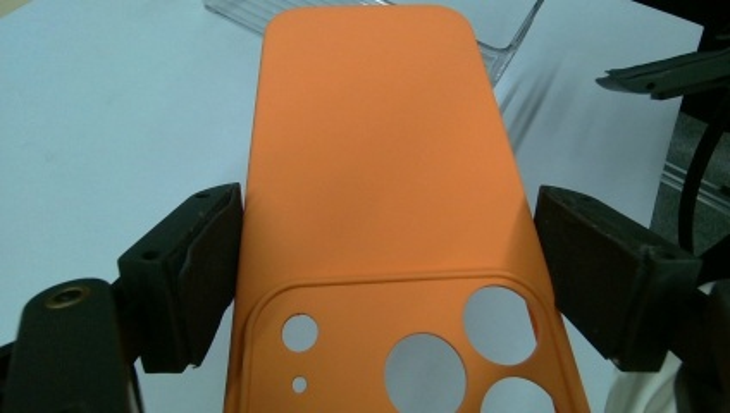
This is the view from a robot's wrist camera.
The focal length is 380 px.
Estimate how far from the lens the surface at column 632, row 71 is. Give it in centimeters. It's roughly 14.8 cm from the lens.
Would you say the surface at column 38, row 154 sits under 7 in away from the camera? nope
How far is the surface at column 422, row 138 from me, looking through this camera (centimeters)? Roughly 10.1 cm from the viewpoint.
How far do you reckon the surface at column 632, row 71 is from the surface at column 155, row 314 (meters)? That's roughly 0.182 m.
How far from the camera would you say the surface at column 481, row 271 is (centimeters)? Approximately 8.4 cm.
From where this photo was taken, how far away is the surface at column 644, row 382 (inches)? Roughly 7.8 in from the viewpoint.
